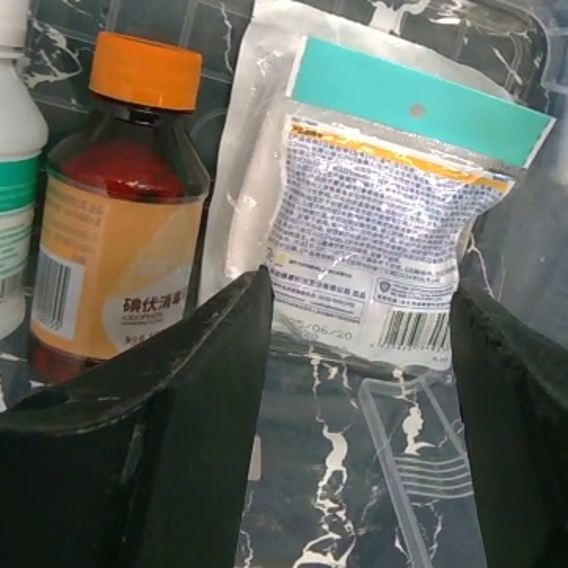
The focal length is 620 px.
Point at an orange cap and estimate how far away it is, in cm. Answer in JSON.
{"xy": [137, 71], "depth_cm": 16.0}
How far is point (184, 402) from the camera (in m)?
0.083
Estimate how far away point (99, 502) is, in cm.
5.7
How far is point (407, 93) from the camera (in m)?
0.181
